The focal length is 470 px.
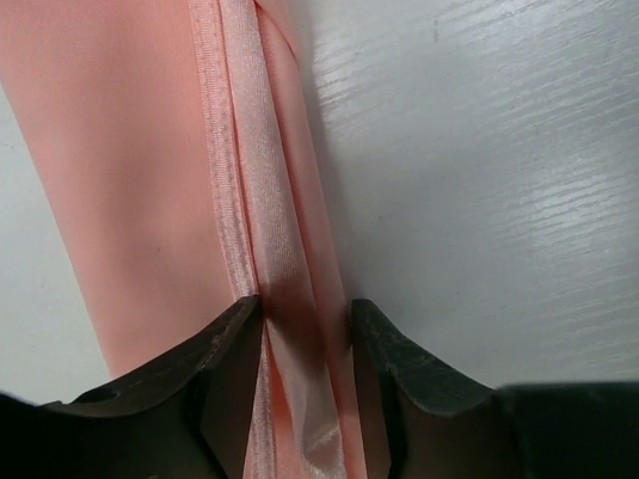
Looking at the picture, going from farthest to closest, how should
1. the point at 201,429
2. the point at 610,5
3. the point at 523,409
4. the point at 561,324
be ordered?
the point at 561,324 > the point at 610,5 > the point at 201,429 > the point at 523,409

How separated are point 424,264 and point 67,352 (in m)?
0.14

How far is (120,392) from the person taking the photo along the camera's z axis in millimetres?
76

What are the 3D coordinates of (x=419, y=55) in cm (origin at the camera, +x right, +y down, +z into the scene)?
(2.7, -4.9, 12.6)

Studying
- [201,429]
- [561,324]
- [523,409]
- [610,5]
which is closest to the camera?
[523,409]

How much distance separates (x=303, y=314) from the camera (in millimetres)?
141

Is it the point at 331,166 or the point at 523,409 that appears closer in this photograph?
the point at 523,409

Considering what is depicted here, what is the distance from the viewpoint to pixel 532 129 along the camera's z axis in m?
0.13

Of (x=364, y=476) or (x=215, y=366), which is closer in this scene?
(x=215, y=366)

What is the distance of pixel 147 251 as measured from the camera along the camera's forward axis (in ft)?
0.52

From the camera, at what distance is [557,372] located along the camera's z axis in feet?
0.48

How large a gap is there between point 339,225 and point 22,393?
0.16 m

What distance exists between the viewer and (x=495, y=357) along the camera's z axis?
0.490 ft

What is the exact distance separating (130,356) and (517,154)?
14.9 centimetres

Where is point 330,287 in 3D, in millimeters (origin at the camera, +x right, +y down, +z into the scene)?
(3, 15, 143)

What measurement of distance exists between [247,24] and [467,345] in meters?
0.12

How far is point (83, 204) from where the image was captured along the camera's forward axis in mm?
158

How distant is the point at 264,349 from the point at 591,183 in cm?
10.7

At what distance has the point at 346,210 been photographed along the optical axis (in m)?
0.14

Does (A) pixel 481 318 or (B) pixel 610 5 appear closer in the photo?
(B) pixel 610 5

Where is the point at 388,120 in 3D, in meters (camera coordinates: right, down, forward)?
(0.020, -0.034, 0.133)

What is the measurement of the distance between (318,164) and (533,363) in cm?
9.3

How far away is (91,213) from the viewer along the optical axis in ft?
0.52
